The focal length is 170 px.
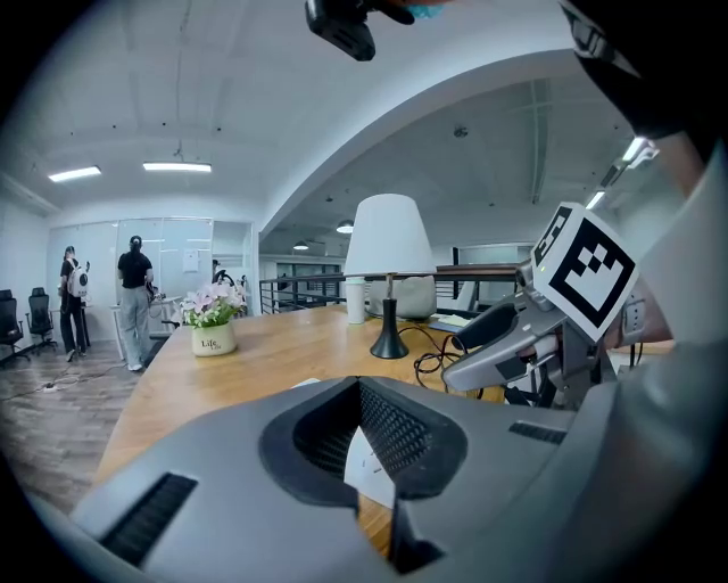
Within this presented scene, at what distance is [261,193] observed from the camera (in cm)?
333.3

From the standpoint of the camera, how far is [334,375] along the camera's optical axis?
0.32 m

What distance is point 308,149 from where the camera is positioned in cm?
177.3

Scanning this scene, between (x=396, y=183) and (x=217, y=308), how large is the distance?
4.11 meters

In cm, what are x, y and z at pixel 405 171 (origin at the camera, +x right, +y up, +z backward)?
(85.9, 241.2, -297.6)

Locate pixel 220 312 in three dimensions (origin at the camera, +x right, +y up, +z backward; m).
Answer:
(-0.356, -0.052, -0.357)

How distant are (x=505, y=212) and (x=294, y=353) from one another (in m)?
5.62

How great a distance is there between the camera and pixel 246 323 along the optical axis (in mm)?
687

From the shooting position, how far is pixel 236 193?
2979 millimetres

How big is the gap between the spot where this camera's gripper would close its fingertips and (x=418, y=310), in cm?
59.3

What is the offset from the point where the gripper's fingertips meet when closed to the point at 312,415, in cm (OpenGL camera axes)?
(-3.0, 0.0, 4.6)

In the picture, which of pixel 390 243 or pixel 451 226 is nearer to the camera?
pixel 390 243

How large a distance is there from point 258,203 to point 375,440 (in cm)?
457.8

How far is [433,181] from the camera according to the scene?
3.22 meters

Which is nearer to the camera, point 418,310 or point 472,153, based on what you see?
point 418,310

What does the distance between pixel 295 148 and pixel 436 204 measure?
380.0cm

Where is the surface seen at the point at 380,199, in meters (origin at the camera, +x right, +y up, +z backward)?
(0.037, 0.189, -0.327)

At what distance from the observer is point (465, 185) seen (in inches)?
123.61

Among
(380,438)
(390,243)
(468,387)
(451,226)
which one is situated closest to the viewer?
(380,438)

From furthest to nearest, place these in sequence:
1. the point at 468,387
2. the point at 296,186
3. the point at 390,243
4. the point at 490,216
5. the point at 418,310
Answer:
the point at 490,216 > the point at 296,186 > the point at 418,310 > the point at 390,243 > the point at 468,387

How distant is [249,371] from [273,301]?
3.69 metres

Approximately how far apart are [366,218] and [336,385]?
1.051 feet

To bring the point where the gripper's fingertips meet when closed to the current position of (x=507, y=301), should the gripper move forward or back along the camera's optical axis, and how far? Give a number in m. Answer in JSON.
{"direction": "forward", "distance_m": 0.056}

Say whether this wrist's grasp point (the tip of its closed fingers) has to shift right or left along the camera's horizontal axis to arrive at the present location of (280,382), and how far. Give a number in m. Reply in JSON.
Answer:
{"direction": "left", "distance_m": 0.163}

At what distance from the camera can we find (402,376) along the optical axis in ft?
1.00

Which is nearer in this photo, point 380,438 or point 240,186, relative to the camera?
point 380,438

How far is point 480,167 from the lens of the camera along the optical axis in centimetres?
248.4
